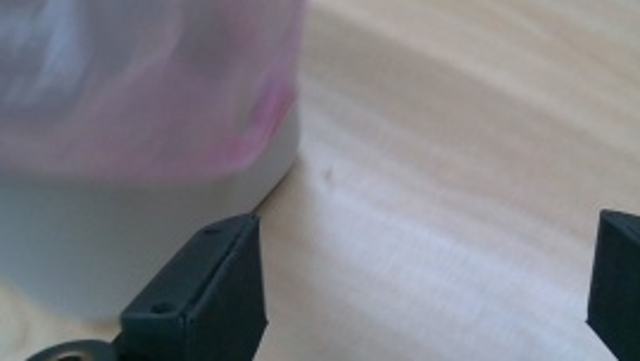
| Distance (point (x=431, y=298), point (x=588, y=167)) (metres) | 0.085 |
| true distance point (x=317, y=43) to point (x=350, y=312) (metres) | 0.129 |
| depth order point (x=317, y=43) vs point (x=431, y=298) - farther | point (x=317, y=43) |
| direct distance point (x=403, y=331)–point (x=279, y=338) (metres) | 0.038 |
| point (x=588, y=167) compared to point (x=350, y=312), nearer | point (x=350, y=312) |
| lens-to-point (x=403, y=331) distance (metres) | 0.156 |
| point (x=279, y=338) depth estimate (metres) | 0.158 |
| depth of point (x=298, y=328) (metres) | 0.160 |
